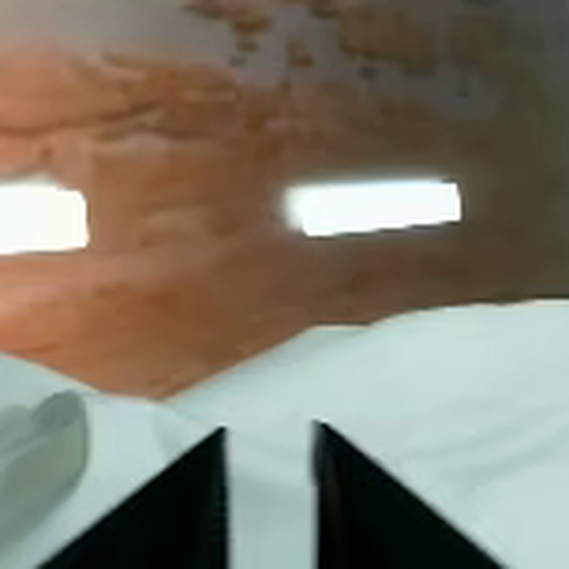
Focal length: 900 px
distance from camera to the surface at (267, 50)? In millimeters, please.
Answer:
394 millimeters.
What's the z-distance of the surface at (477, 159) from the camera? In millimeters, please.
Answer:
514 millimeters.
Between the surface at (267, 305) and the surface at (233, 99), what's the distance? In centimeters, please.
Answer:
8.7 centimeters.
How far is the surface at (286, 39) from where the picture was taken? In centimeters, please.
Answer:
40.2 centimeters.
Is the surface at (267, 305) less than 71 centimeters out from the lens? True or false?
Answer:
True.
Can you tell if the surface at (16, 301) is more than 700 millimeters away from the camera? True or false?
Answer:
False.
